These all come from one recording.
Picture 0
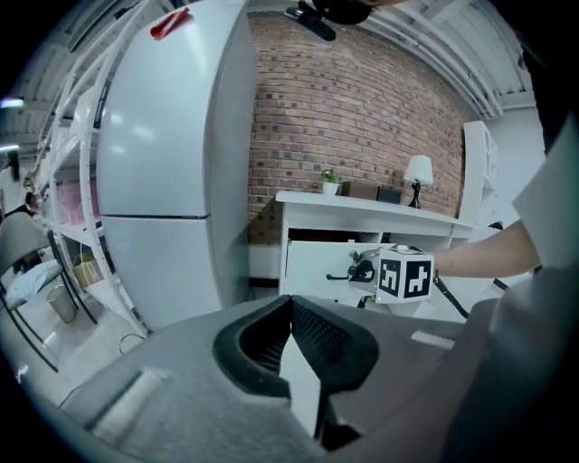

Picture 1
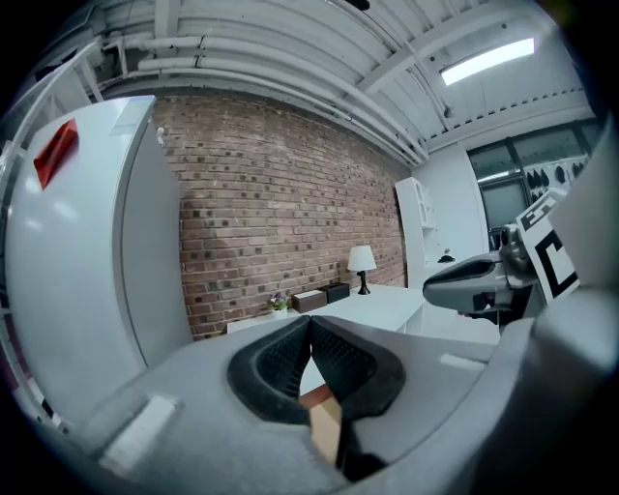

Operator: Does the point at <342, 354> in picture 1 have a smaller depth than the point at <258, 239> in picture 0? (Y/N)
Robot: Y
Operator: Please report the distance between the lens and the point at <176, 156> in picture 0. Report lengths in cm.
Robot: 24.6 cm
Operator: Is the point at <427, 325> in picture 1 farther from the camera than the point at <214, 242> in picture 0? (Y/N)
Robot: Y
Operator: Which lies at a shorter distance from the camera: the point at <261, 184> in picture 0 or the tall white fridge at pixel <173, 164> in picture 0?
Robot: the tall white fridge at pixel <173, 164> in picture 0
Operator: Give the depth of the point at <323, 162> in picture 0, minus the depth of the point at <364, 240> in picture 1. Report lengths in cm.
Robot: -56.5 cm
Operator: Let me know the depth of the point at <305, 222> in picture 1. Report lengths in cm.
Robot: 106.8 cm
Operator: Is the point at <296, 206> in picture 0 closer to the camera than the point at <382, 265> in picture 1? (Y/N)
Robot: Y
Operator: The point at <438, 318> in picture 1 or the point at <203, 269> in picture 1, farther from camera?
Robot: the point at <438, 318> in picture 1
